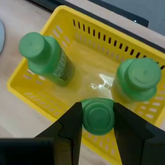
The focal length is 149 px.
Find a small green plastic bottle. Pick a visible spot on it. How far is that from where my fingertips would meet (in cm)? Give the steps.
Where the fingertips would meet: pixel (97, 108), depth: about 10.9 cm
Small green plastic bottle: pixel (97, 114), depth: about 9.3 cm
Forward = object depth - fingertip depth = 9.3 - 10.9 = -1.6 cm
Right of the fingertips: about -0.1 cm
Down from the fingertips: about 0.1 cm
Distance = sqrt(forward^2 + right^2 + down^2) = sqrt((-1.6)^2 + (-0.1)^2 + 0.1^2) = 1.6 cm
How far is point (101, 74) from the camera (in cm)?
20.2
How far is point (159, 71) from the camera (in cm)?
10.2
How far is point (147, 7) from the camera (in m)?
1.082
